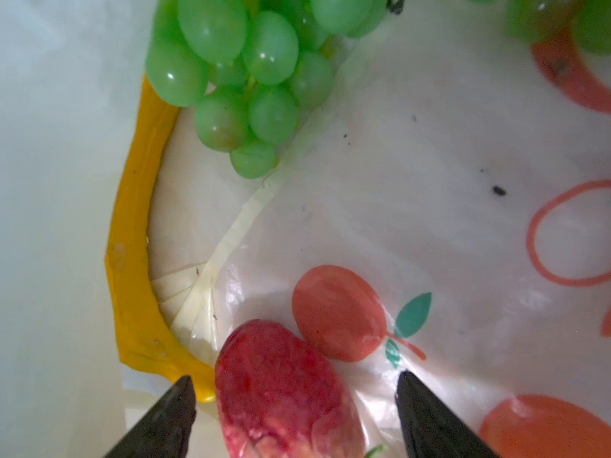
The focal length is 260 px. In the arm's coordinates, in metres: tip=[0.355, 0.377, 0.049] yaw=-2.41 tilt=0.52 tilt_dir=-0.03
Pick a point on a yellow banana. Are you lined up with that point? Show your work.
Yellow banana: pixel (131, 237)
Going straight down, the gripper lands at: (305, 358)
Gap right in the picture ≈ -0.102 m
Gap up in the picture ≈ 0.044 m
Picture right, in the arm's axes = (cos(yaw), sin(yaw)) = (cos(-2.41), sin(-2.41)) = (-0.744, -0.668)
Picture up, in the arm's axes = (-sin(yaw), cos(yaw)) = (0.668, -0.744)
Move = gap right × picture right + gap up × picture up = -0.102 × (-0.744, -0.668) + 0.044 × (0.668, -0.744) = (0.105, 0.035) m
New position = tip + move = (0.355, 0.377) + (0.105, 0.035) = (0.460, 0.412) m
Distance to move = √(0.105² + 0.035²) = 0.111 m
Lined up (within 0.02 m)? 0.111 ≥ 0.02, so no
